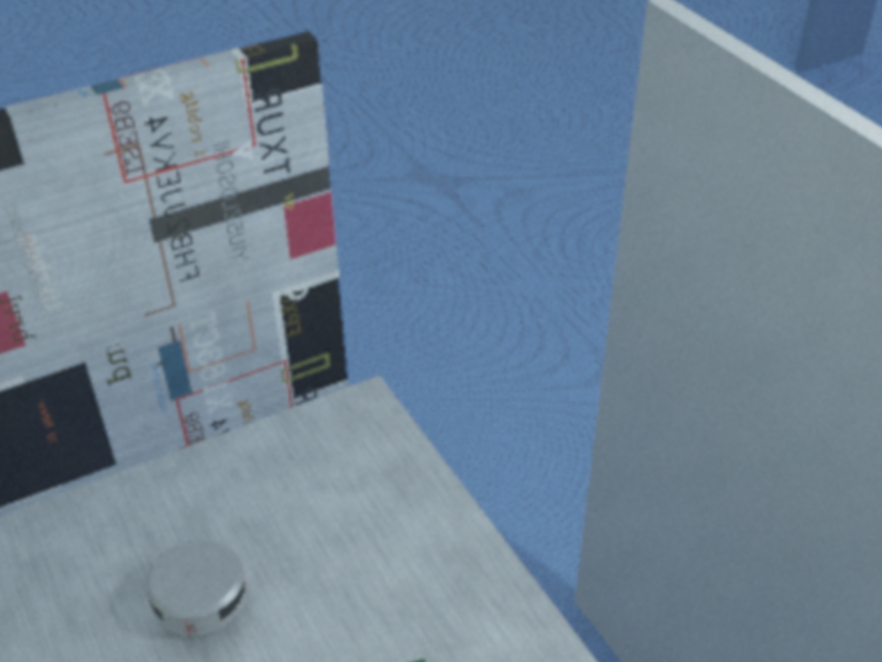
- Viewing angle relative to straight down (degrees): 50°
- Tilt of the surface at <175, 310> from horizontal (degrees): 90°
